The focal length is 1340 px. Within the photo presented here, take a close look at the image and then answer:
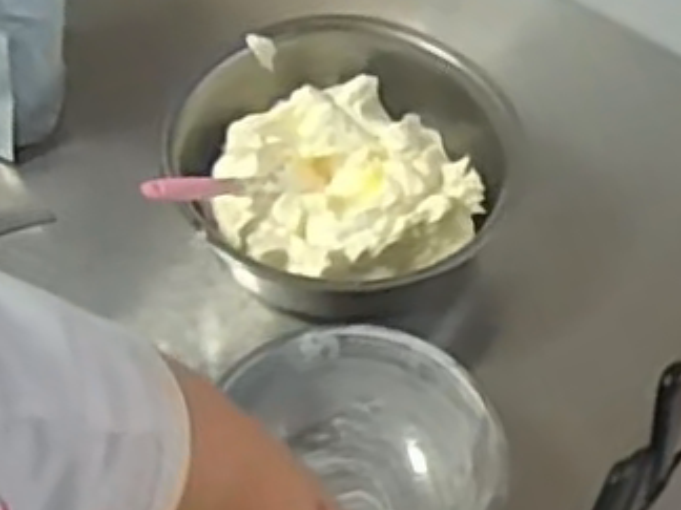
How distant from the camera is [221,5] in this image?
4.150 feet

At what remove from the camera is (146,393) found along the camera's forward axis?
422mm

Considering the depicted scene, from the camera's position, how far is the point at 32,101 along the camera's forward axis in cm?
98.2

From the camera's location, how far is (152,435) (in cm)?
41.8

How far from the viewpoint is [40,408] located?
0.37 m

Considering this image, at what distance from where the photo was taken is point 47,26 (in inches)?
36.70

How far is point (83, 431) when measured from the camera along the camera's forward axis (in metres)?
0.39
